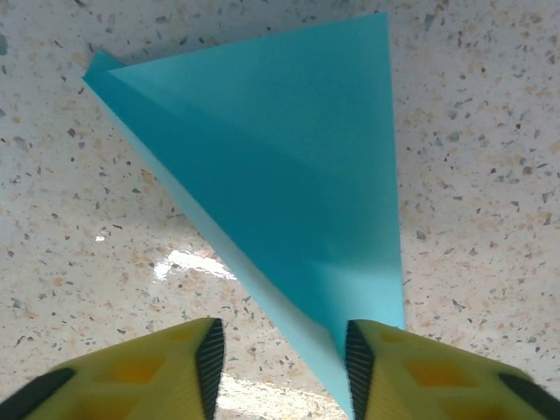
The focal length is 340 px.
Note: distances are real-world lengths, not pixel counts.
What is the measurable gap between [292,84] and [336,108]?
1.5cm

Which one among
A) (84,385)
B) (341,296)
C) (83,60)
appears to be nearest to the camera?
(84,385)

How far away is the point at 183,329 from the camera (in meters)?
0.081

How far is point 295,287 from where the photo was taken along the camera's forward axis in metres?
0.122

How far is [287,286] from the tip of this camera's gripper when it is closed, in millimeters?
29

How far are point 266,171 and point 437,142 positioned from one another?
57mm

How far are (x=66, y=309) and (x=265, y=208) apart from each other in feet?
0.284

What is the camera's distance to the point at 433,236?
0.396 ft

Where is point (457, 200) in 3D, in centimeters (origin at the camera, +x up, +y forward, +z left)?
(0.3, 11.7, -6.1)

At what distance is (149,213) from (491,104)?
0.117m

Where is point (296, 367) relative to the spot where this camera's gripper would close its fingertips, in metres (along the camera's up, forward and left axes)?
(-0.030, 0.046, -0.005)

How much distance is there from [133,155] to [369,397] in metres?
0.096

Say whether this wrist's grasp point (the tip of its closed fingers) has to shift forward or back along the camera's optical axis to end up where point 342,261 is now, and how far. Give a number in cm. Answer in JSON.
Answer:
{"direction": "forward", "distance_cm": 2.6}

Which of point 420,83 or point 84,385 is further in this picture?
point 420,83

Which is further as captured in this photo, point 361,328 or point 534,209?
point 534,209

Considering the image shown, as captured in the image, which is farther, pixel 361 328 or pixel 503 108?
pixel 503 108

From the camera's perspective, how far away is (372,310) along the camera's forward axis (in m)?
0.126

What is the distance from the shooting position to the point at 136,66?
10.1cm

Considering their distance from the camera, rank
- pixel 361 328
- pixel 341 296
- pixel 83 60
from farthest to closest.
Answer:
pixel 341 296 → pixel 83 60 → pixel 361 328

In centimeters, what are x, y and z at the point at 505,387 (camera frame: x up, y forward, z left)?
(-3.0, 5.8, -3.9)

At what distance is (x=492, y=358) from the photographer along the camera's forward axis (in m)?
0.139

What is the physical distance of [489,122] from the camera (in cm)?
10.8

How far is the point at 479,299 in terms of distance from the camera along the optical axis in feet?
0.425

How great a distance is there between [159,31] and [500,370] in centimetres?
11.7

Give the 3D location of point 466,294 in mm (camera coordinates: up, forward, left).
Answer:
(-32, 129, -71)

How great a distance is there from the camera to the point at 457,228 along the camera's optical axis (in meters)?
0.120

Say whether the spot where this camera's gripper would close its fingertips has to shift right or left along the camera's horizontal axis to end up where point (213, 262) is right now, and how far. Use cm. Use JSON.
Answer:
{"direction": "left", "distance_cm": 2.5}
